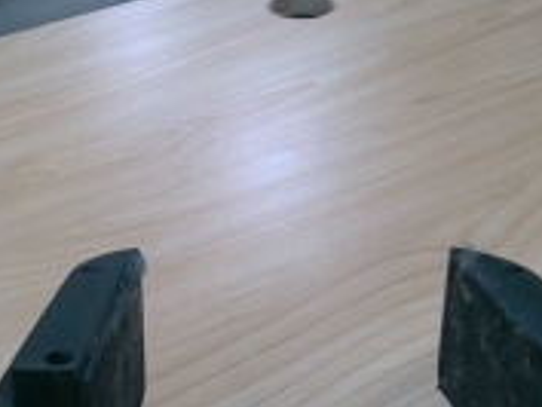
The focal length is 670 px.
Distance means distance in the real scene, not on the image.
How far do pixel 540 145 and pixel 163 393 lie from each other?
249 millimetres

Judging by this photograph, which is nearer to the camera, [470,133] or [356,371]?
[356,371]

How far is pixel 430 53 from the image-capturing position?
1.518 feet

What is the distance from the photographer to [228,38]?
482mm

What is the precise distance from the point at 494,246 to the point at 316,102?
0.487ft

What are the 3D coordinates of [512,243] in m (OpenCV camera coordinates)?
(0.111, 0.019, 0.314)

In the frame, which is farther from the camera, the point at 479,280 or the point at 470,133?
the point at 470,133

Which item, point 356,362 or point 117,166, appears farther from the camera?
point 117,166

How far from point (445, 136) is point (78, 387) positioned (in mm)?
340

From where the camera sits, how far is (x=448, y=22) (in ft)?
1.638

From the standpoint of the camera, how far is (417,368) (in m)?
0.257

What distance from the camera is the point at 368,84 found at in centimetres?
42.9

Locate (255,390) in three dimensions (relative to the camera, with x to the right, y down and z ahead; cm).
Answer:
(-0.6, 7.1, 24.8)

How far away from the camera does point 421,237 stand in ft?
1.040

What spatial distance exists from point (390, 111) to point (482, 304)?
1.057ft

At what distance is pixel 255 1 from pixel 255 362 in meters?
0.352

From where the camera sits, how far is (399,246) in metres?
0.312

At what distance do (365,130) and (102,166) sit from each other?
15.0 centimetres

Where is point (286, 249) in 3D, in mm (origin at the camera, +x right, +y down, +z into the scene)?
(7, 22, 309)

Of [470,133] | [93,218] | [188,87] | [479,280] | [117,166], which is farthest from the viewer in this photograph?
[188,87]

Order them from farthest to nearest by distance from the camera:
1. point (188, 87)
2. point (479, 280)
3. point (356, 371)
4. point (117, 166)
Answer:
point (188, 87) → point (117, 166) → point (356, 371) → point (479, 280)

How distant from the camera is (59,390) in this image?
2.73 inches

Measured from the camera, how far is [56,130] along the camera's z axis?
0.390m
